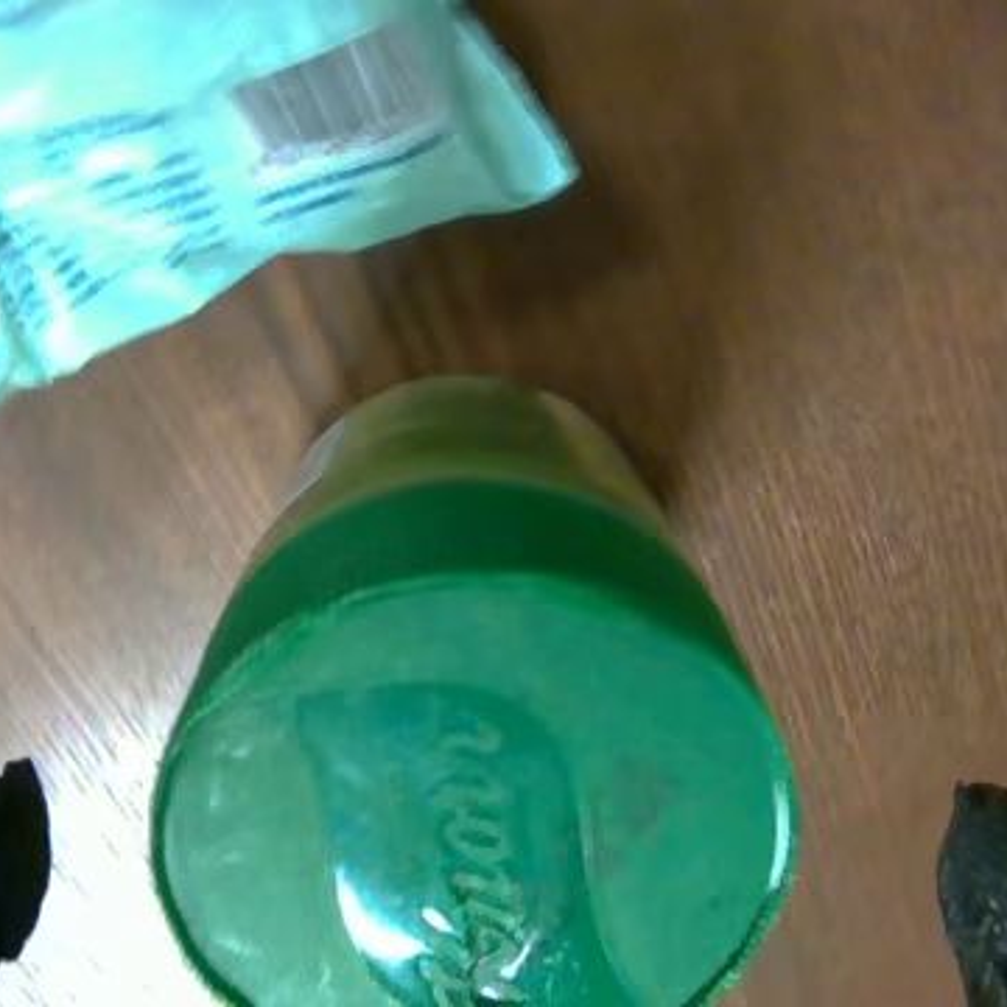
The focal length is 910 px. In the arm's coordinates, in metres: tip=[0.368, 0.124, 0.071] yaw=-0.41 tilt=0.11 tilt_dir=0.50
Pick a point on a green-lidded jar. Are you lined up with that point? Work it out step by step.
Green-lidded jar: pixel (474, 793)
Spot straight below the gripper: (468, 833)
Gap right in the image ≈ 0.000 m
Gap up in the image ≈ 0.011 m
Image right, in the arm's axes = (cos(yaw), sin(yaw)) = (cos(-0.41), sin(-0.41)) = (0.917, -0.399)
Image up, in the arm's axes = (-sin(yaw), cos(yaw)) = (0.399, 0.917)
Move = gap right * image right + gap up * image up = 0.000 * (0.917, -0.399) + 0.011 * (0.399, 0.917) = (0.004, 0.010) m
New position = tip + move = (0.368, 0.124) + (0.004, 0.010) = (0.372, 0.134) m
Length of the move = sqrt(0.004^2 + 0.010^2) = 0.011 m
Lined up (within 0.02 m)? 0.011 < 0.02, so yes
